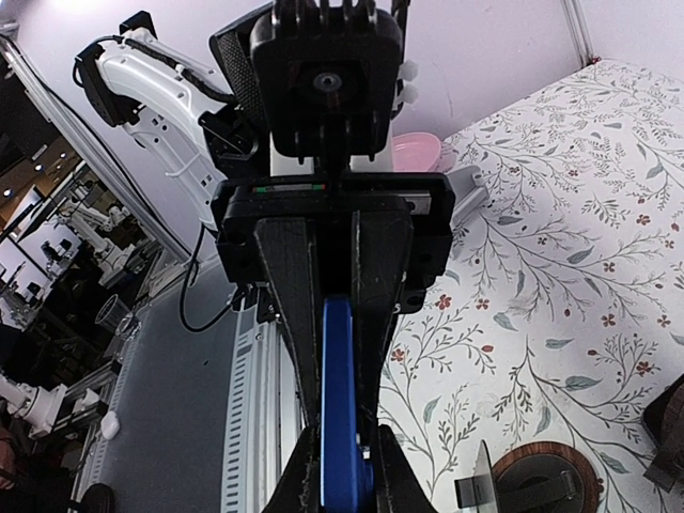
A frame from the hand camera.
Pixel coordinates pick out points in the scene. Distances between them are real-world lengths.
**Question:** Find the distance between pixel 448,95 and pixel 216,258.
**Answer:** approximately 609 mm

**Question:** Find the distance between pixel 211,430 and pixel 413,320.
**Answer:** approximately 300 mm

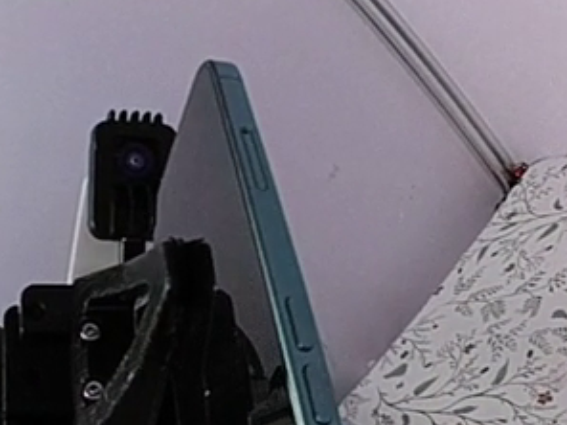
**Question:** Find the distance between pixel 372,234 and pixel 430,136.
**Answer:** approximately 161 mm

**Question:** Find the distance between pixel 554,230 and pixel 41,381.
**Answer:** approximately 611 mm

